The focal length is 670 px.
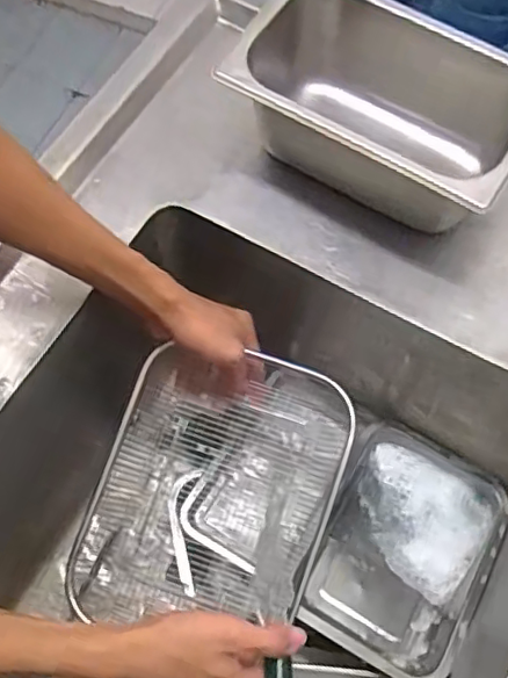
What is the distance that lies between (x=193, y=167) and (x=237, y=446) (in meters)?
0.308

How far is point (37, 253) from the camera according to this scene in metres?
0.550

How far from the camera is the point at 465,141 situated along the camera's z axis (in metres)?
0.667

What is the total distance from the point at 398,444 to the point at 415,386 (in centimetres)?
10.9

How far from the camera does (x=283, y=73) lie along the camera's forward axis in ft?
2.388

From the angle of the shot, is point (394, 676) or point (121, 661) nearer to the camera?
point (121, 661)

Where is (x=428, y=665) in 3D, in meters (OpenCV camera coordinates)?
(0.182, 0.342, 0.654)

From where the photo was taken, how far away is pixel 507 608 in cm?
66.9

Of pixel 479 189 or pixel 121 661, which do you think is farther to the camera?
pixel 479 189

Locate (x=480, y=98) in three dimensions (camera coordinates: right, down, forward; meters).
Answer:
(0.209, -0.215, 0.637)

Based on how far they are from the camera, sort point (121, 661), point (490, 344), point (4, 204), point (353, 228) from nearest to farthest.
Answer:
point (121, 661)
point (4, 204)
point (490, 344)
point (353, 228)

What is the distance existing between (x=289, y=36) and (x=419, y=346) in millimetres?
334

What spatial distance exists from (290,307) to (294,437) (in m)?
0.170

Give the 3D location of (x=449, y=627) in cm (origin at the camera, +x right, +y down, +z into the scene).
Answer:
(21.0, 31.0, 67.6)

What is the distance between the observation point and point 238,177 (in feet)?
2.231

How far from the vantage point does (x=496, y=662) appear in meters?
0.649

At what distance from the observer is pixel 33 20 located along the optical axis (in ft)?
6.762

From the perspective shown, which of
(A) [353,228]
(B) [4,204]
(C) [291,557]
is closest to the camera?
(B) [4,204]

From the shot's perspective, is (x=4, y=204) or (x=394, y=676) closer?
(x=4, y=204)

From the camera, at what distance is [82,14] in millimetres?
2043

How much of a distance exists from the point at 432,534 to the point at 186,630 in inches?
15.43

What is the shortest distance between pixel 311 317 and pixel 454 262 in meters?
0.157

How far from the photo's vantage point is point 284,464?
776 mm
